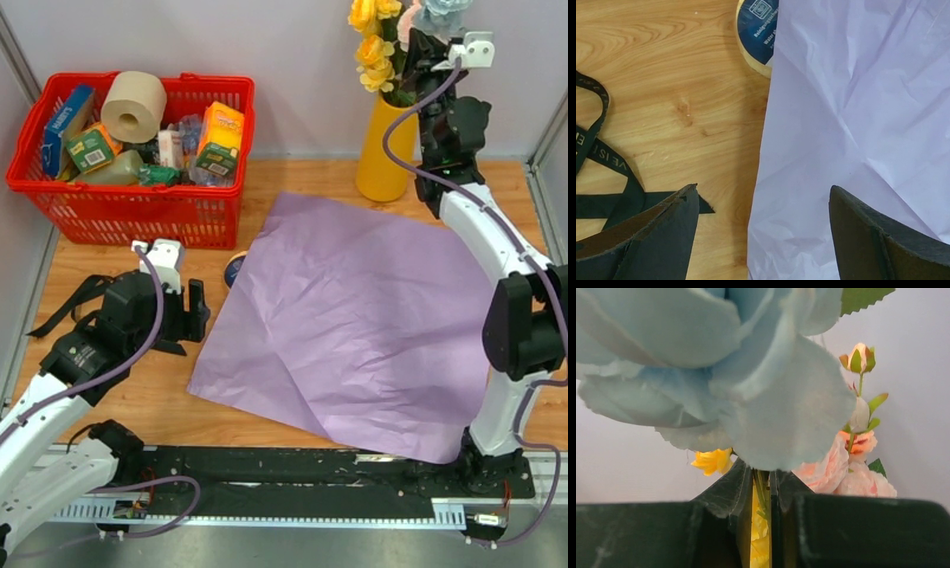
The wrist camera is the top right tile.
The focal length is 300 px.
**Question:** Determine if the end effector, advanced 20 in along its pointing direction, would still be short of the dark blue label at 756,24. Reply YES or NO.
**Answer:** NO

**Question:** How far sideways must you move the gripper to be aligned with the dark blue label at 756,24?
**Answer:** Left 0.3 in

